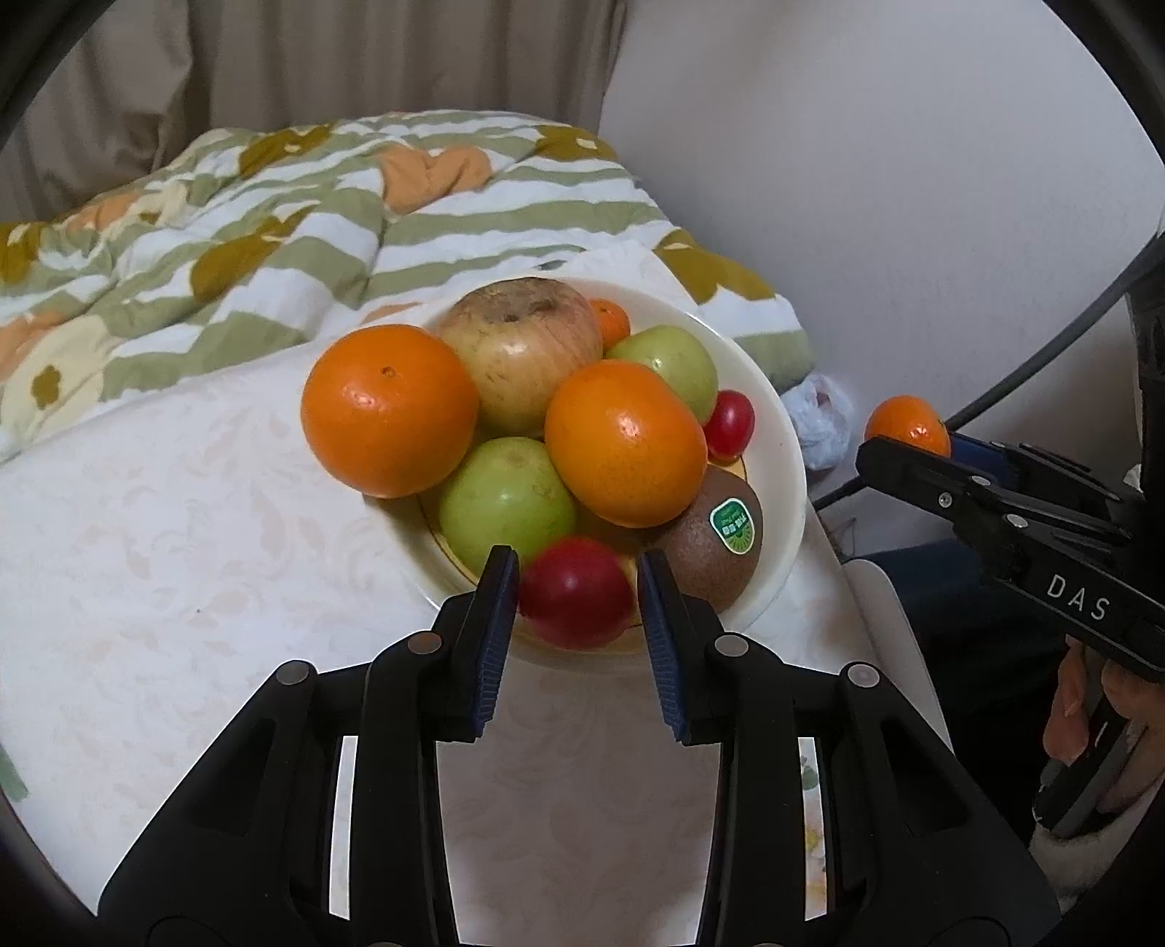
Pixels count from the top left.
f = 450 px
The span of the deep red tomato at pixel (576, 596) from edge to edge is 2.7 centimetres.
The scene depth at the deep red tomato at pixel (576, 596) is 10.1 centimetres.
From the viewpoint of this photo, the green apple at pixel (673, 353) is 18.9 centimetres away.
